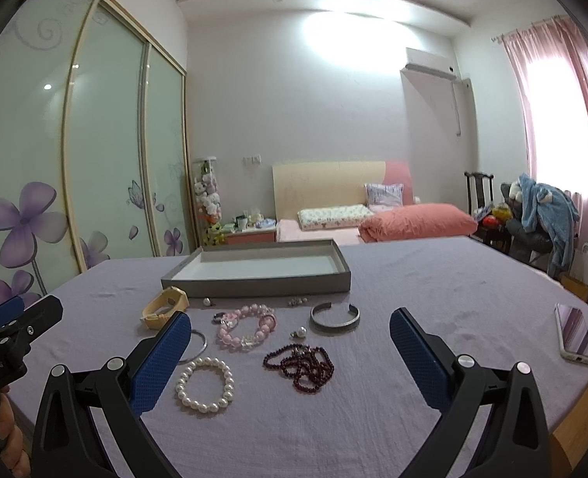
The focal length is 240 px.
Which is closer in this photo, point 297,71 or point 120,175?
point 120,175

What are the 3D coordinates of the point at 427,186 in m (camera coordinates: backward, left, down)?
(-2.399, -1.517, -0.598)

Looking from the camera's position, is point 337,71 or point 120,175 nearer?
point 120,175

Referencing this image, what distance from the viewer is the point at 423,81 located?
6.901ft

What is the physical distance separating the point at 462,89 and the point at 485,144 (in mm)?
837

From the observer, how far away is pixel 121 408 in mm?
40

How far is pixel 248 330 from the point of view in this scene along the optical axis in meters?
0.29

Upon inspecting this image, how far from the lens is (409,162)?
7.655ft

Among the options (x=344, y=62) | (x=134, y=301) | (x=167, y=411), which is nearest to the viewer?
(x=167, y=411)

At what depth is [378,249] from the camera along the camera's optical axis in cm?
54.9

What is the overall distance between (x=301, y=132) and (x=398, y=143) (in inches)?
41.56

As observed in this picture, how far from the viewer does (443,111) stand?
2198mm

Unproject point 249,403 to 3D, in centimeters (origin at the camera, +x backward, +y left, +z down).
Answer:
(-17.3, 3.9, 14.4)

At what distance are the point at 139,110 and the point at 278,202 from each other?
1532mm

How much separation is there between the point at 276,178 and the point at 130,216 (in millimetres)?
1404

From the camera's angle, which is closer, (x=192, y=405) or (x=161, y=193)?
(x=192, y=405)

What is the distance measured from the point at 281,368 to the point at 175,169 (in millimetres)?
2188

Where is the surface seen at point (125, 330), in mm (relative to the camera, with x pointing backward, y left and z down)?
(-270, 248, 134)

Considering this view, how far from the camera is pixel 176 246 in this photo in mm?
1934

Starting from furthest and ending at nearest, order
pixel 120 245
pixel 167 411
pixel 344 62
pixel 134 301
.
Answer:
1. pixel 344 62
2. pixel 120 245
3. pixel 134 301
4. pixel 167 411

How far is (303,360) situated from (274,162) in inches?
89.05

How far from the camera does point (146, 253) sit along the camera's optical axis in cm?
146.2

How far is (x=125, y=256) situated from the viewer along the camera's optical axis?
1.20 meters
